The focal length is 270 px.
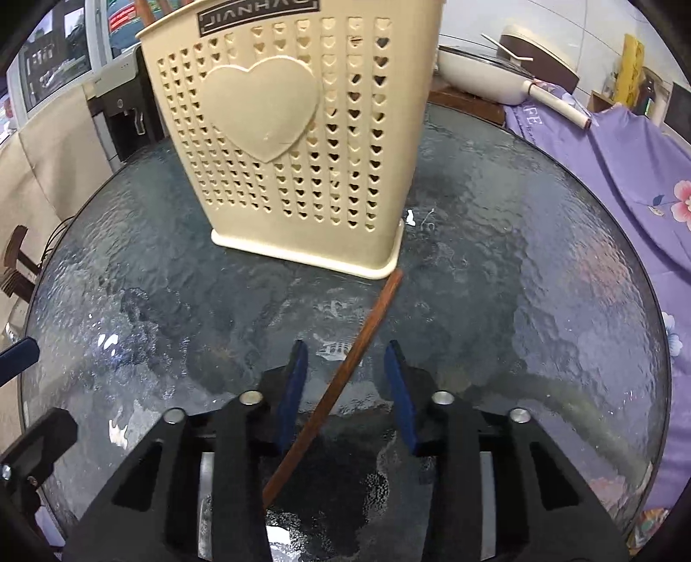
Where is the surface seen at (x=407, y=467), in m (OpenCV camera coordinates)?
(0.029, 0.086, 0.097)

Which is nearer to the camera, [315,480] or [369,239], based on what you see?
[315,480]

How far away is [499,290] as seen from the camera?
157 millimetres

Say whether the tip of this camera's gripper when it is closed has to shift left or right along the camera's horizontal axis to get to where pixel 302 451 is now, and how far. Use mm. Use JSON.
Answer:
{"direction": "left", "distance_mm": 21}

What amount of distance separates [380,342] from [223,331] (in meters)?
0.087

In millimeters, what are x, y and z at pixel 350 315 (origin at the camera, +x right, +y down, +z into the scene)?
(3, 20, 146)

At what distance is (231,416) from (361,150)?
105mm

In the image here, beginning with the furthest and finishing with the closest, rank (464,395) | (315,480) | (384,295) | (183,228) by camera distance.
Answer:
(183,228) → (384,295) → (464,395) → (315,480)

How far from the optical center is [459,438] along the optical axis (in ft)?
0.190

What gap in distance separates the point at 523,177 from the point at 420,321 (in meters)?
0.262

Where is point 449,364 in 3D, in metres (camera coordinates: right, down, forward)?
(0.055, 0.045, 0.128)

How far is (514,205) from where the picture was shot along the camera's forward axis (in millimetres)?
219

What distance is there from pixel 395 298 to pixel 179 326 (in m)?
0.133

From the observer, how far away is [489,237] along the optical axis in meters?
0.189

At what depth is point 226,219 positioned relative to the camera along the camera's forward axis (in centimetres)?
15.9

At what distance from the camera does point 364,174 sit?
0.351ft

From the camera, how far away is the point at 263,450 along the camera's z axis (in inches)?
2.44

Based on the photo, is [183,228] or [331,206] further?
[183,228]

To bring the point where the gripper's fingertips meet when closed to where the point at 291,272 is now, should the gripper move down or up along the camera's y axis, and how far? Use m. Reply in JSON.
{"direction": "up", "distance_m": 0.041}

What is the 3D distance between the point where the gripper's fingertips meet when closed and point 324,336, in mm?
16

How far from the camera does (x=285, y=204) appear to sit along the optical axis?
0.133 meters

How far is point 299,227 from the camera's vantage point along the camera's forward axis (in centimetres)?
14.4

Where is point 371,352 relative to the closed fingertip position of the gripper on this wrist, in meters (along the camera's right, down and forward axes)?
(0.012, 0.001, 0.004)

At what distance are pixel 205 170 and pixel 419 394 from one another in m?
0.151

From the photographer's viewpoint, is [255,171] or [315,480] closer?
[315,480]

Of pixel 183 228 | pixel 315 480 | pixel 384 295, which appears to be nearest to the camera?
pixel 315 480

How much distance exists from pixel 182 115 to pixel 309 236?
0.325 ft
